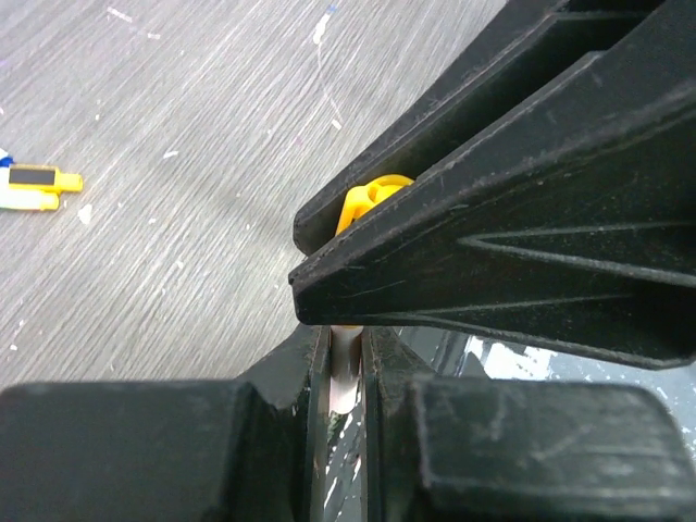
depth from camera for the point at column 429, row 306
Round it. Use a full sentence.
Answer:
The range from the camera to the point at column 429, row 306 is 9 cm.
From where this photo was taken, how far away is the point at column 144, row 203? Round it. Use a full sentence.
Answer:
The point at column 144, row 203 is at a depth of 27 cm.
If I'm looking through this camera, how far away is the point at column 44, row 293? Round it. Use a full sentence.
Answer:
The estimated depth of the point at column 44, row 293 from the camera is 24 cm.
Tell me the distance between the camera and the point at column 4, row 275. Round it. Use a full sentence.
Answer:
From where the picture was taken, the point at column 4, row 275 is about 23 cm away.
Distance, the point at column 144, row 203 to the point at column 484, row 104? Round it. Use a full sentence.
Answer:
From the point at column 144, row 203 to the point at column 484, row 104 it is 24 cm.
